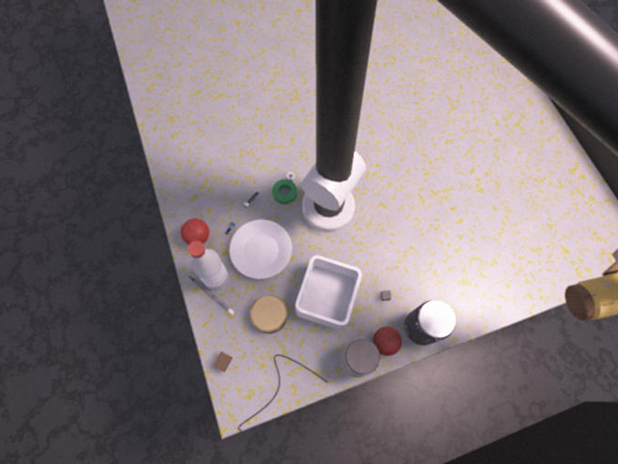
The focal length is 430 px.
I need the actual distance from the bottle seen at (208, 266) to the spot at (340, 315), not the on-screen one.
0.334 m.
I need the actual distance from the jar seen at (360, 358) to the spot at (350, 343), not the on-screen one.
0.034 m.
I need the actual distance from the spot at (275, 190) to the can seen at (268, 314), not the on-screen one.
0.320 m.
